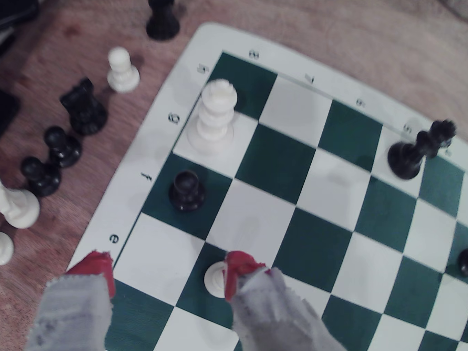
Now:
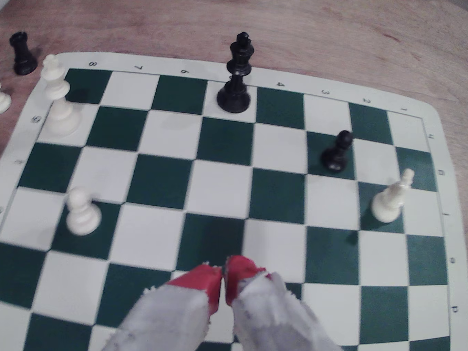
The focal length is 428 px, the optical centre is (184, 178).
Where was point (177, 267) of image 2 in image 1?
hidden
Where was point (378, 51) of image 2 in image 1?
out of view
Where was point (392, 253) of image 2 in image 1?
out of view
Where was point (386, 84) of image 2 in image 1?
out of view
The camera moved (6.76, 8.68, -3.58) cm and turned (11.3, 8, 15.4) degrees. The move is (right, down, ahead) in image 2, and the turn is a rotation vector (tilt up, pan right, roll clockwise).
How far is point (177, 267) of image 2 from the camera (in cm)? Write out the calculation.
Match in image 1: hidden, so can't triangulate
Depth: about 21.5 cm
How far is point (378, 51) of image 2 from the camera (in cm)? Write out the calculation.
Match in image 1: out of view, so can't triangulate
Depth: about 30.8 cm
